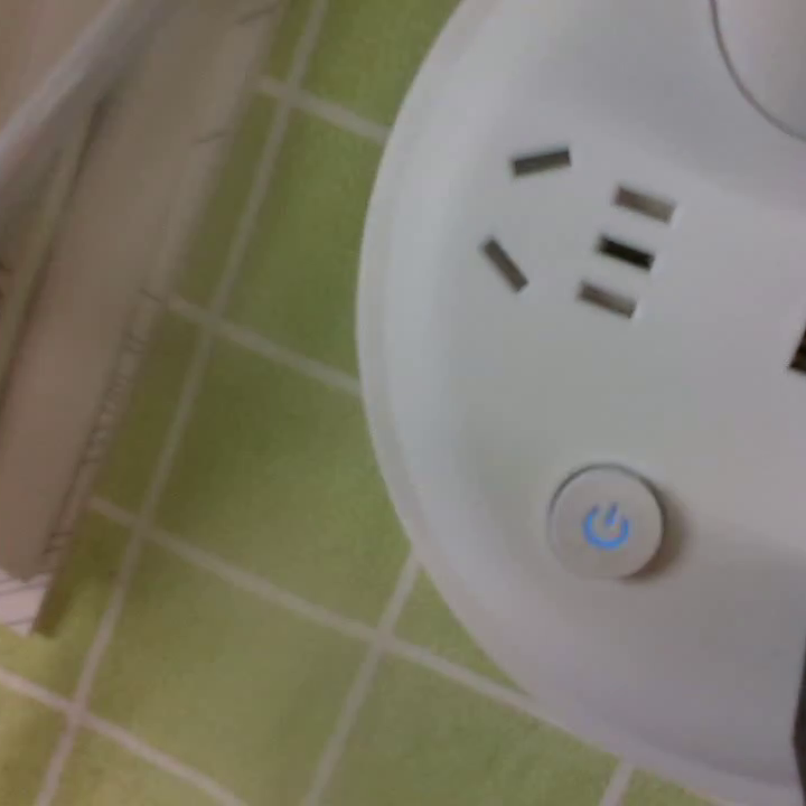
Would you say the power button is wider than 0.03 meters? Write 1 for yes and 0 for no. 0
Tell me how far into the scene the power button sits, measured from the camera. 0.132 meters
